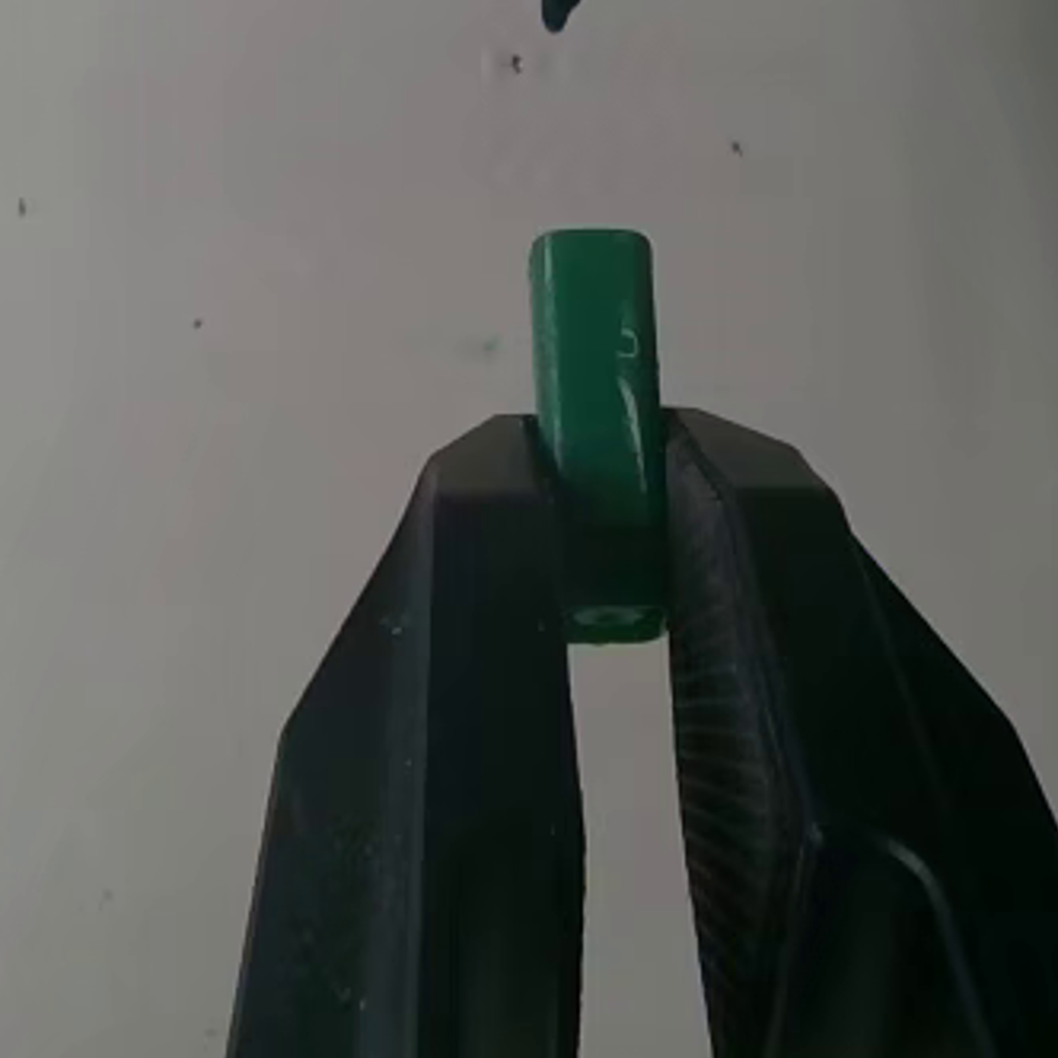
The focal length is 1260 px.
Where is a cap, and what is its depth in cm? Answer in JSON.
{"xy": [594, 403], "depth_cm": 9.7}
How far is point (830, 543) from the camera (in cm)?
7.5
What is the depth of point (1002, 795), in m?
0.063
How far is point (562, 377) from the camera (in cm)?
9.8
